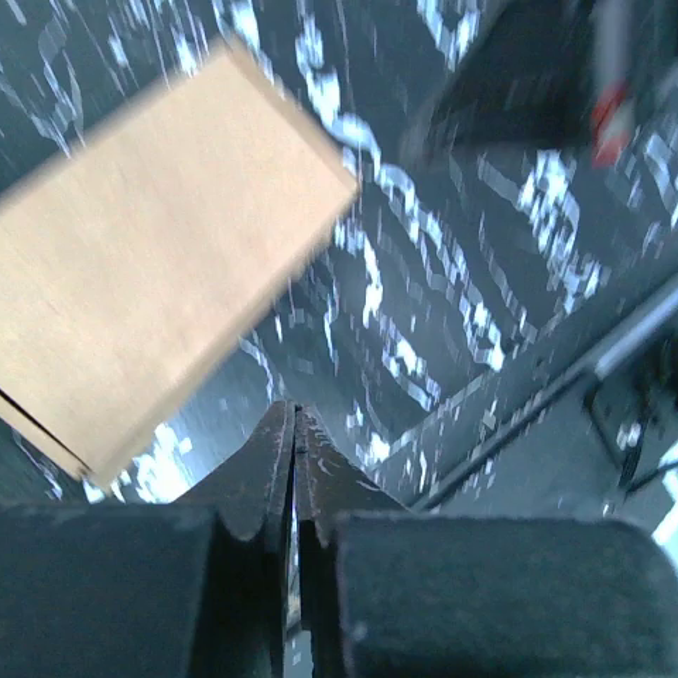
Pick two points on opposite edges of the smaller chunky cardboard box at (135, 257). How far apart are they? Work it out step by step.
Real span ≈ 9.9 cm
Endpoints: (47, 166), (227, 354)
Span in pixels = sqrt((227 - 47)^2 + (354 - 166)^2) = 260 px
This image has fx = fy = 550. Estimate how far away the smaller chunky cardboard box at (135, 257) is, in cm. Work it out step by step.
Depth = focal length * real span / span in pixels = 550 * 9.9 / 260 = 20.9 cm
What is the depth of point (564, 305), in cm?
38.4
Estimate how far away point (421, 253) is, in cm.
33.9
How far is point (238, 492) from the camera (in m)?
0.085
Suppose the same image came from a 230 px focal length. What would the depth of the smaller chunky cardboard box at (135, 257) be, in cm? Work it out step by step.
Depth = focal length * real span / span in pixels = 230 * 9.9 / 260 = 8.8 cm
